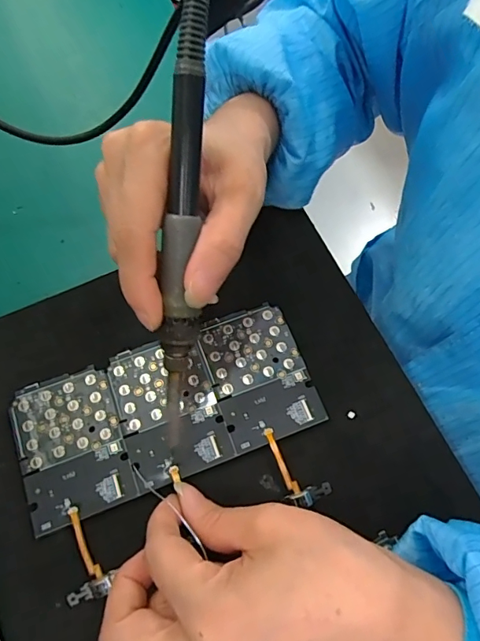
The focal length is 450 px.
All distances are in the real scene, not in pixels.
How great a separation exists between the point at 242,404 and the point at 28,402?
12.2 cm

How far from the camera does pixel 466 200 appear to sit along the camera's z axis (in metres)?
0.230

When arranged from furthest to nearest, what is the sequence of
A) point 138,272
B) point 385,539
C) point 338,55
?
point 338,55 → point 385,539 → point 138,272

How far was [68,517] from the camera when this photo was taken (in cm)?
23.7

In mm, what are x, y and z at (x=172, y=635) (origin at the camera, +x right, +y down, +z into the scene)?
(-26, 122, 175)

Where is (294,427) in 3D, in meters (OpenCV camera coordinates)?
(0.031, 0.060, 0.254)

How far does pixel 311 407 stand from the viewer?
0.844 feet

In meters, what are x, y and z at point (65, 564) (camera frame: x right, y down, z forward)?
(-0.089, 0.124, 0.231)

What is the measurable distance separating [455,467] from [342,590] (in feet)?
0.367

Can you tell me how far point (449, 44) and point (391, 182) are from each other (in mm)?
970

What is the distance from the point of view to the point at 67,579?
0.228m

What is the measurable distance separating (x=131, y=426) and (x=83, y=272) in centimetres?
11.1

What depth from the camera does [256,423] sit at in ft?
0.834

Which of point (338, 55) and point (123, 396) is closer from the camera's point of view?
point (123, 396)

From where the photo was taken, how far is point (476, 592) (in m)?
0.162

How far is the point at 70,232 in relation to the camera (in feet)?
1.029

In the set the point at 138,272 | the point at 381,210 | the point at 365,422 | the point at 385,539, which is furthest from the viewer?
the point at 381,210

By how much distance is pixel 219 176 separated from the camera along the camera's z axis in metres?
0.207

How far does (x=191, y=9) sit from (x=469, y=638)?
0.853 ft

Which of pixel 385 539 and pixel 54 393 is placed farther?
pixel 54 393

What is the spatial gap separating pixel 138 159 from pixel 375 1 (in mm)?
185

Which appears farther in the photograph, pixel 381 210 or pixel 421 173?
pixel 381 210

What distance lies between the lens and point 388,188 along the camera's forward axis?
45.00 inches
